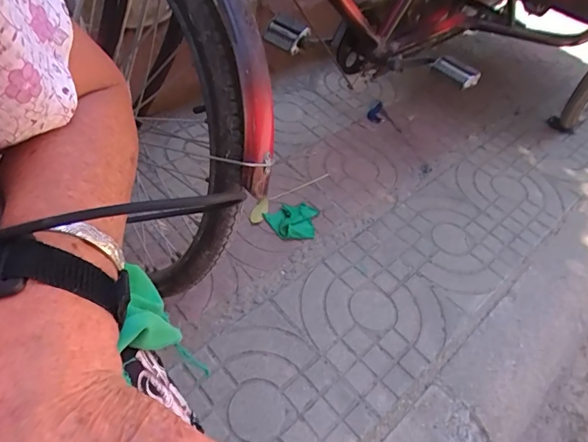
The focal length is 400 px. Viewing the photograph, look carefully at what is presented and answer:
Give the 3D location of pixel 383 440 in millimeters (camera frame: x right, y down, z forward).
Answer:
(145, 356, 650)

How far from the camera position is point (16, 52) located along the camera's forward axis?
0.627ft

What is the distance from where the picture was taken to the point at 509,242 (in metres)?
0.945

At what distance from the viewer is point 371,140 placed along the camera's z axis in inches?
42.78

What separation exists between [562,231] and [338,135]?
60.1 centimetres

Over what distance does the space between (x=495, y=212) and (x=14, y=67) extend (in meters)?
1.023

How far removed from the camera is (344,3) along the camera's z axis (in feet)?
2.193

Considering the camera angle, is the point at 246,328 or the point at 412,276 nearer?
the point at 246,328

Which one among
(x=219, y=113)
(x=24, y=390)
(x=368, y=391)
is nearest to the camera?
(x=24, y=390)

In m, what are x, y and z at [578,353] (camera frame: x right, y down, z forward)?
(0.603, 0.282, 0.850)

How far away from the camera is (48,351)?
6.46 inches

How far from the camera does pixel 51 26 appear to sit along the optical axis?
229 millimetres

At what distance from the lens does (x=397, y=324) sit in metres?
0.779

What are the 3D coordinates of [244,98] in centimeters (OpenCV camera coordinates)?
(-5.6, -14.0, 45.9)

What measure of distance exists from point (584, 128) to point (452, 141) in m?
0.497

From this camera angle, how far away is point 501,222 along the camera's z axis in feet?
3.204

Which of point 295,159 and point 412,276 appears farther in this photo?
point 295,159

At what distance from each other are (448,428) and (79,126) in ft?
2.321

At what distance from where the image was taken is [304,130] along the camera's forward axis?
42.73 inches

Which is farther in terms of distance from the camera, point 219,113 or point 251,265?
point 251,265

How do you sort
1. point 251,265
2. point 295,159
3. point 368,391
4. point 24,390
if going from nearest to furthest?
point 24,390 → point 368,391 → point 251,265 → point 295,159

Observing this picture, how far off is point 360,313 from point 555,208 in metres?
0.622

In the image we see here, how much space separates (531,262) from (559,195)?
0.886ft
